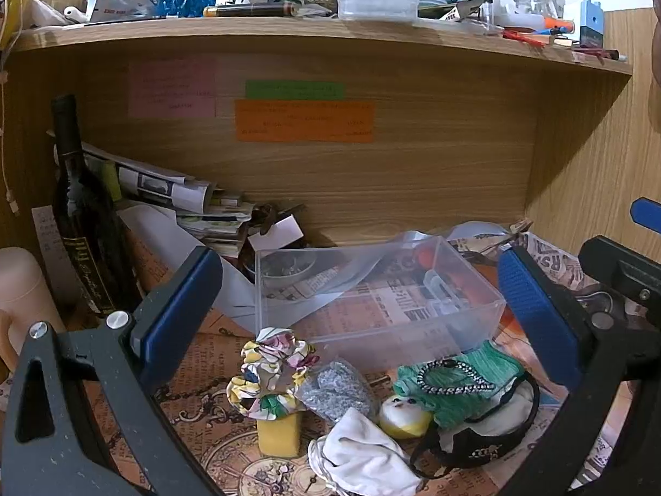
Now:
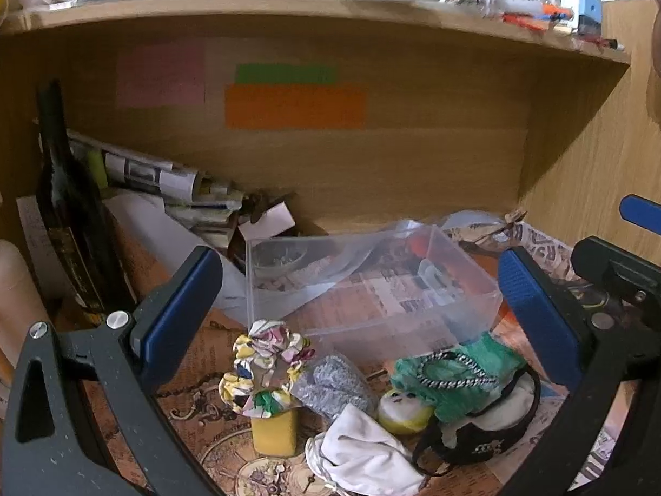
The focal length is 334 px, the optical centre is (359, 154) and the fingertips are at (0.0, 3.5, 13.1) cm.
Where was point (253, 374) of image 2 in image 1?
[260, 378]
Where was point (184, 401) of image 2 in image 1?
[193, 404]
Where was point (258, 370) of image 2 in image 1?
[264, 375]
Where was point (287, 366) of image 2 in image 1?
[292, 372]
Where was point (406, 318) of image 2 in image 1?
[411, 327]
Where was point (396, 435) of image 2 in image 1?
[396, 438]
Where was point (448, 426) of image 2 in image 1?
[446, 431]
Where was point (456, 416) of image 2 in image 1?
[454, 421]
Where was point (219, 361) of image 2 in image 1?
[228, 366]
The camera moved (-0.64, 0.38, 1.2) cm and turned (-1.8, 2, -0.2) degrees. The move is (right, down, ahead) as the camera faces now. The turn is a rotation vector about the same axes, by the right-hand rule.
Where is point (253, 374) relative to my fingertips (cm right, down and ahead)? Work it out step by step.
Same point in image 1: (260, 378)
Lens distortion: too large to triangulate
Estimated depth ≈ 19.5 cm
Right of the camera ≈ -7.7 cm
Down from the camera ≈ 16.0 cm
Offset = (right, down, depth) - fingertips = (-7.7, 16.0, 19.5) - (0.0, 3.5, 13.1) = (-7.7, 12.5, 6.4) cm
Between the fingers? no
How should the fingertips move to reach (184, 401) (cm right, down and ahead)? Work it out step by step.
Same point in image 1: (193, 404)
Lens distortion: too large to triangulate
Estimated depth ≈ 20.7 cm
Right of the camera ≈ -15.8 cm
Down from the camera ≈ 22.3 cm
Offset = (right, down, depth) - fingertips = (-15.8, 22.3, 20.7) - (0.0, 3.5, 13.1) = (-15.8, 18.8, 7.6) cm
Between the fingers? no
